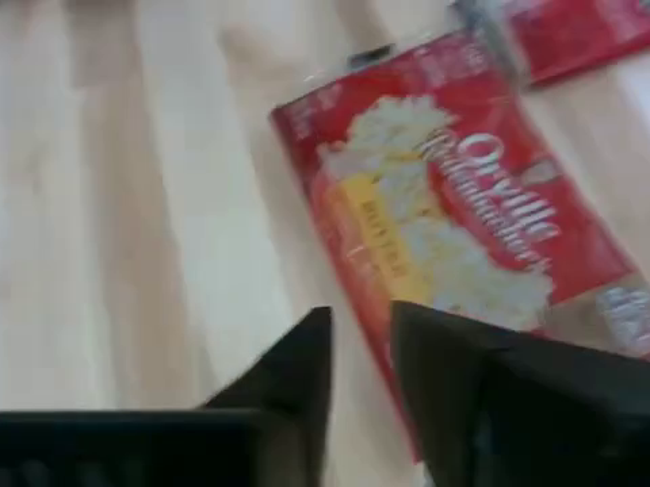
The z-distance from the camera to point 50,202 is 210 mm.
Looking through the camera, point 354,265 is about 179 mm away.
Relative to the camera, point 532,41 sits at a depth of 211 mm.
